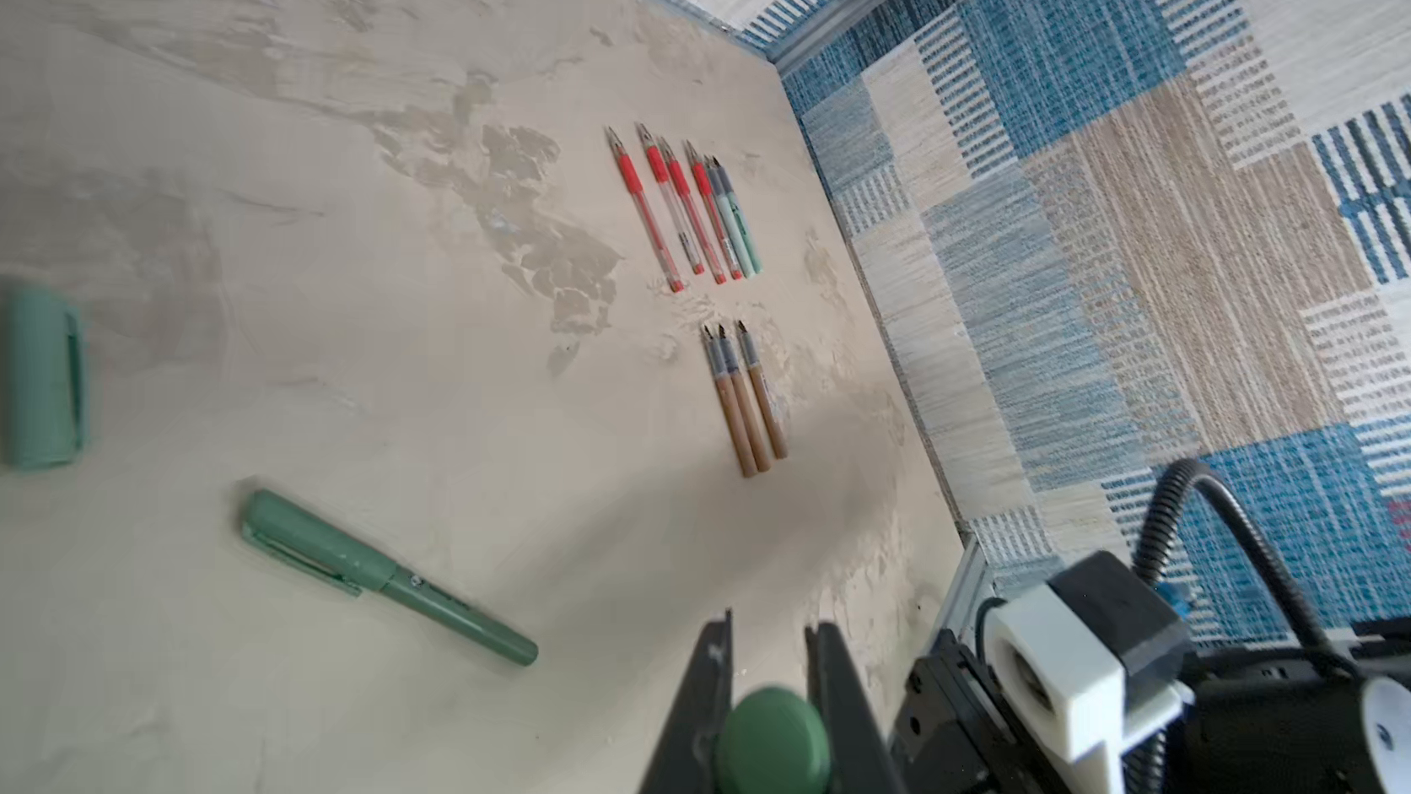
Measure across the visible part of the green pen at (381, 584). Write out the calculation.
Actual span ~ 13.5 cm
Edge pixels: (244, 508), (527, 665)
Apparent span = sqrt((527 - 244)**2 + (665 - 508)**2) = 324 px
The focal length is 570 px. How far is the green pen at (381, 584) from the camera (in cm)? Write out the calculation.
Distance from the camera = focal length * actual span / apparent span = 570 * 13.5 / 324 = 23.8 cm
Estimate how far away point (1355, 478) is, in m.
0.616
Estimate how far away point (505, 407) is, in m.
0.321
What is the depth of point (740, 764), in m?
0.063
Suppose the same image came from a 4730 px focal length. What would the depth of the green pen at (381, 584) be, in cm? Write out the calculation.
Distance from the camera = focal length * actual span / apparent span = 4730 * 13.5 / 324 = 197.1 cm
